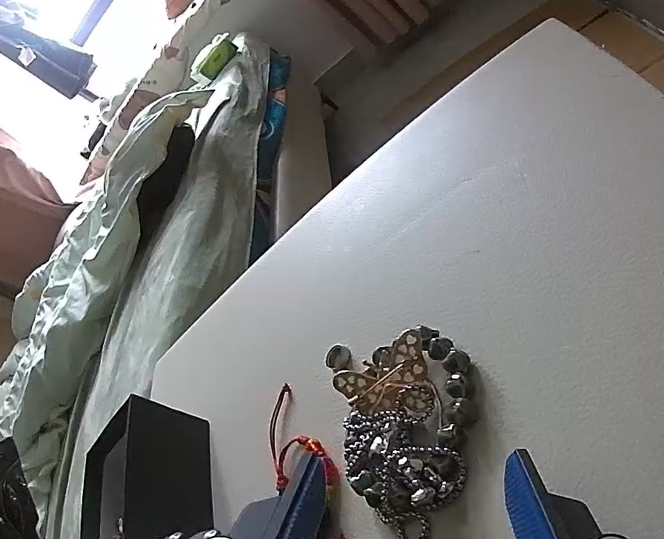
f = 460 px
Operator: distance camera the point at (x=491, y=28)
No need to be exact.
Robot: 45 in.
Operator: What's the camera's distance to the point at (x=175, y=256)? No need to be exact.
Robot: 24 in.
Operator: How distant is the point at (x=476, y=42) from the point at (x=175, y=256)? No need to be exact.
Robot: 41 in.
